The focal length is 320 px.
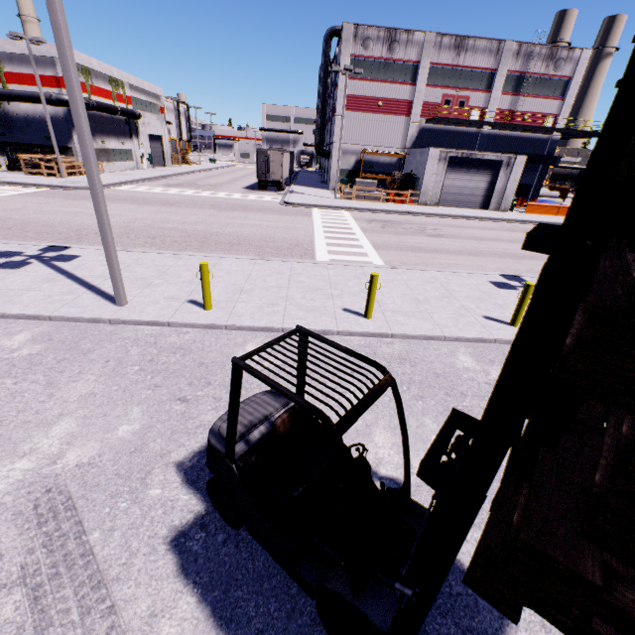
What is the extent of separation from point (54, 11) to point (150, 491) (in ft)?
25.2

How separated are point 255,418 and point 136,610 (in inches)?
75.8

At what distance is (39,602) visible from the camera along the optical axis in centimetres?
287

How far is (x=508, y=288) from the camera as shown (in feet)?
36.2

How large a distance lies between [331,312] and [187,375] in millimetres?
3912

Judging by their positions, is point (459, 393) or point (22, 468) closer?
point (22, 468)

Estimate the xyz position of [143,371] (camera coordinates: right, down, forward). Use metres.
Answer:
(-3.20, 0.99, 5.84)

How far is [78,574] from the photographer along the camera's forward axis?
3074 millimetres

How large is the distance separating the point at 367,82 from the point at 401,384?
121 ft

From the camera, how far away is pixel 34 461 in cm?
409

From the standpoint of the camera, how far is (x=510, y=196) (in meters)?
30.1

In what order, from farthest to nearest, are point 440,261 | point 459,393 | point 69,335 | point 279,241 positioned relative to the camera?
point 279,241
point 440,261
point 69,335
point 459,393

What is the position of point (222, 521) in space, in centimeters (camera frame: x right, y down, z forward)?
(-108, 232, 361)

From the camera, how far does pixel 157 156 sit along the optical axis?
5056 centimetres

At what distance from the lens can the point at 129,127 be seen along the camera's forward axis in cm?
4169

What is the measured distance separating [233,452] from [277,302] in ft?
19.4

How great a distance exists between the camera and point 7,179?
25.6 m

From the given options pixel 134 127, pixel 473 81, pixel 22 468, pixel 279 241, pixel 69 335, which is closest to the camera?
pixel 22 468

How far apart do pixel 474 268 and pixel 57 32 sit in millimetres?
14350

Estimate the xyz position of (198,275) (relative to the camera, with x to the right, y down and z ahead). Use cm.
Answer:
(-371, -132, 994)

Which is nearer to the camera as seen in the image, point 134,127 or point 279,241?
point 279,241

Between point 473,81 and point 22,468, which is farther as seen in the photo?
point 473,81

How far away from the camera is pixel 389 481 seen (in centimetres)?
421
